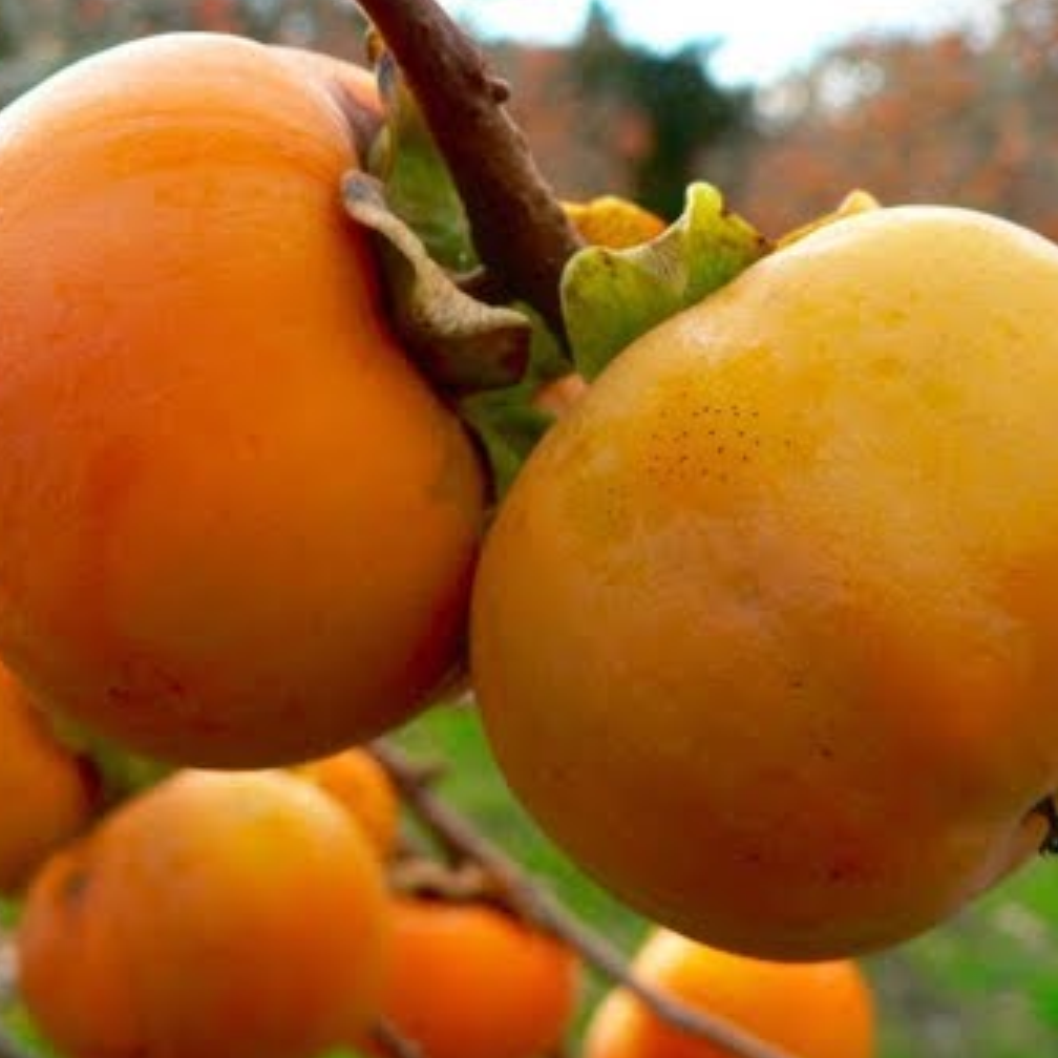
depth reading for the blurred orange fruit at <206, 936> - 48.5 centimetres
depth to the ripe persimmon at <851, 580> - 27.3 centimetres
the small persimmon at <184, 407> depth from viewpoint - 28.3 centimetres
